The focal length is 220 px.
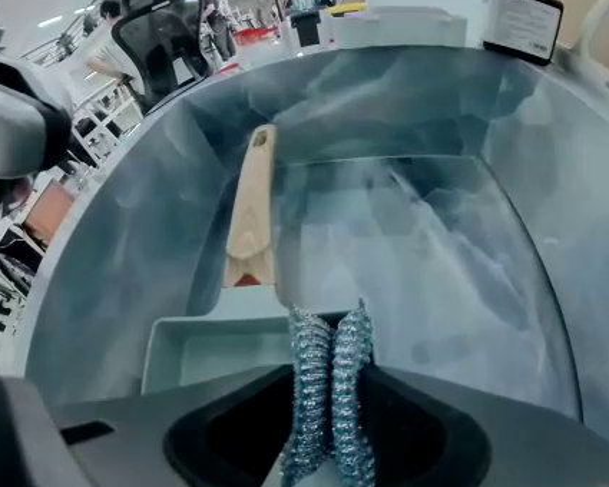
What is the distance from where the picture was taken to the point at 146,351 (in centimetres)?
13.9

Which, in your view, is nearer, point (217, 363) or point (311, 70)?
point (217, 363)

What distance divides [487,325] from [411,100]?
0.230m

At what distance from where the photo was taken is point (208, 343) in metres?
0.164

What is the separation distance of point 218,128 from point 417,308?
0.281 meters

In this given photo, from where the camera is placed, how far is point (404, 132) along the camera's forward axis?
0.731ft

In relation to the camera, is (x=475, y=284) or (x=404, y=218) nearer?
(x=475, y=284)

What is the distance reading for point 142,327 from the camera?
14.3 cm

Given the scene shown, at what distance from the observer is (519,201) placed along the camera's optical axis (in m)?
0.157

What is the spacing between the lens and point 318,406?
82 millimetres

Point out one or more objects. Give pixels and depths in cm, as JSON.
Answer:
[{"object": "handle", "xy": [252, 209], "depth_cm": 16.6}]

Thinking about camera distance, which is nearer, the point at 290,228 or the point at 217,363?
the point at 217,363

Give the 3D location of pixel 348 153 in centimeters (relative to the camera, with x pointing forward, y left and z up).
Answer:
(25.7, -5.3, 11.3)

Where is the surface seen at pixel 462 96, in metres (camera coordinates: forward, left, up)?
(0.173, -0.163, 0.164)

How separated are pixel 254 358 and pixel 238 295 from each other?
0.169ft

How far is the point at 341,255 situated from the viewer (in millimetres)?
189

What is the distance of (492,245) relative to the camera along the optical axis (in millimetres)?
157

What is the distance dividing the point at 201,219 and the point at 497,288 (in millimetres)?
300
